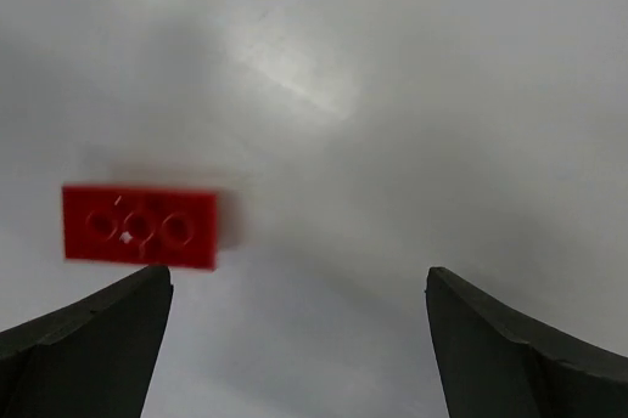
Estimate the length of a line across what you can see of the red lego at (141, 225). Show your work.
Physical size: about 6.3 cm
Edges: (64, 220), (219, 231)
Size in pixels = sqrt((219 - 64)^2 + (231 - 220)^2) = 155 px
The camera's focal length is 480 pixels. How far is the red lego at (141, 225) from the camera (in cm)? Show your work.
Depth = focal length * physical size / size in pixels = 480 * 6.3 / 155 = 19.5 cm
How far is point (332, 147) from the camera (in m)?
0.194
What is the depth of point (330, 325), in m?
0.208
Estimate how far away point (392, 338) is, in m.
0.206
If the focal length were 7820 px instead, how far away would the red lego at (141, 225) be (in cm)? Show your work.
Depth = focal length * physical size / size in pixels = 7820 * 6.3 / 155 = 317.8 cm
